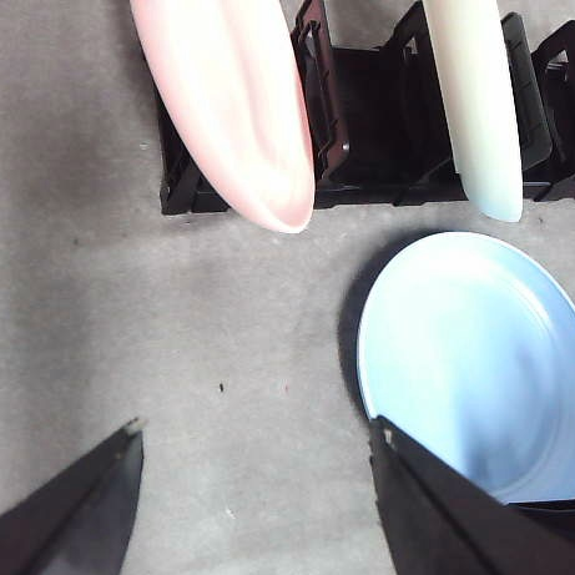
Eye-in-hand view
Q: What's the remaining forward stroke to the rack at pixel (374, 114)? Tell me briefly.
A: Still 33.2cm.
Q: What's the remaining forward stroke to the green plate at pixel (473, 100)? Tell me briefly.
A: Still 20.3cm.
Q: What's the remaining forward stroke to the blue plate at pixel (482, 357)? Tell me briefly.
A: Still 27.1cm.
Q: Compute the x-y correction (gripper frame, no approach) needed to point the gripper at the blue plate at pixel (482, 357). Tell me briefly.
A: The gripper should go 16.3cm right and 11.5cm down.
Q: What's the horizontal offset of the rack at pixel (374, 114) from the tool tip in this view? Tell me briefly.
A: Should be 8.4cm right.
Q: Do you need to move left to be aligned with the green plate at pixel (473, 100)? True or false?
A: false
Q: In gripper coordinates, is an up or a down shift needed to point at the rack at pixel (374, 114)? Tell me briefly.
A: It's up.
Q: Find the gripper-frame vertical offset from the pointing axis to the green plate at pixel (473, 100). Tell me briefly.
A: 6.5cm up.
